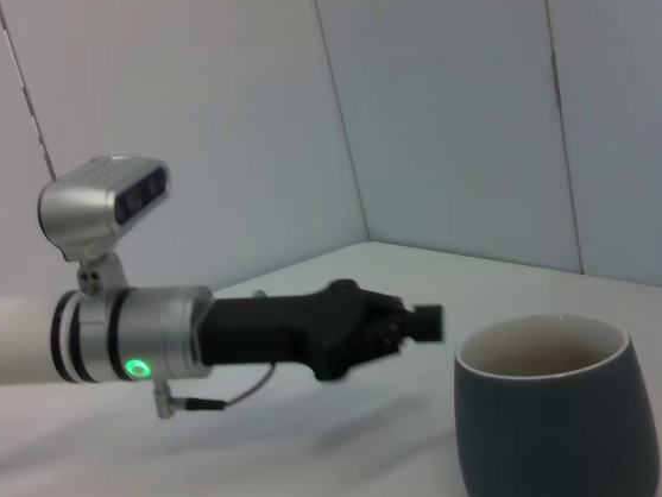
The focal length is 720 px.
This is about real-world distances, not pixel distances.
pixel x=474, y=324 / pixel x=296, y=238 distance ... 422 millimetres
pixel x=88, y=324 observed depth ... 440 millimetres
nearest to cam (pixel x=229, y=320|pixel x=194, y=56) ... Pixel x=229, y=320
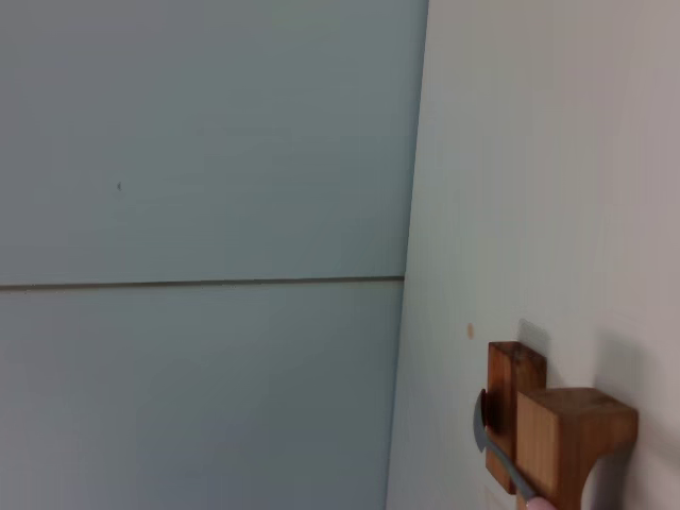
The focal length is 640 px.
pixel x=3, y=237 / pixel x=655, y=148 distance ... 427 millimetres
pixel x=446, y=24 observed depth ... 422 millimetres
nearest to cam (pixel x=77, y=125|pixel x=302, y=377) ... Pixel x=77, y=125
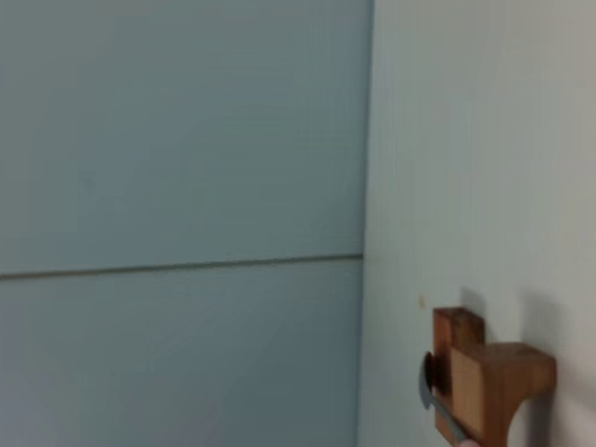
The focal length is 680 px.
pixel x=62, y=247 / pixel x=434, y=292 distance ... 291 millimetres
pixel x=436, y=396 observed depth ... 325 millimetres
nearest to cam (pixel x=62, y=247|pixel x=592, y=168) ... Pixel x=592, y=168
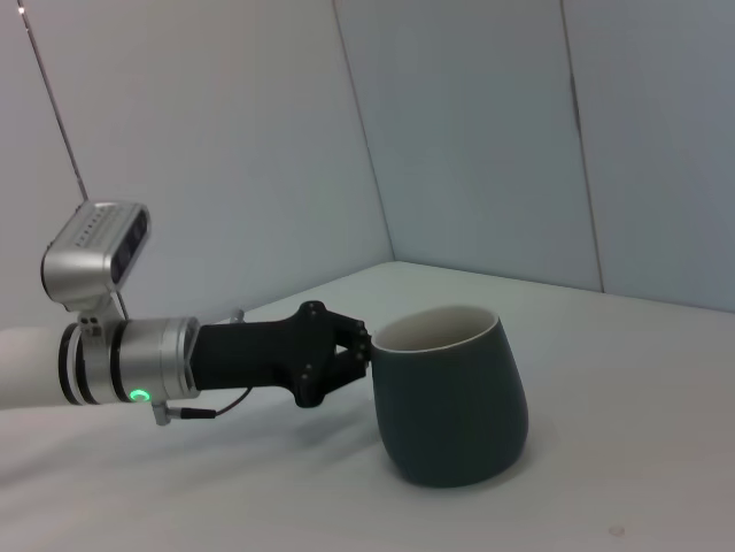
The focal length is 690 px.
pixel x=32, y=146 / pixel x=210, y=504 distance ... 545 millimetres
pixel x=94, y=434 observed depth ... 623 millimetres
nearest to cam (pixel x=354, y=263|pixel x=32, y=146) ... Pixel x=32, y=146
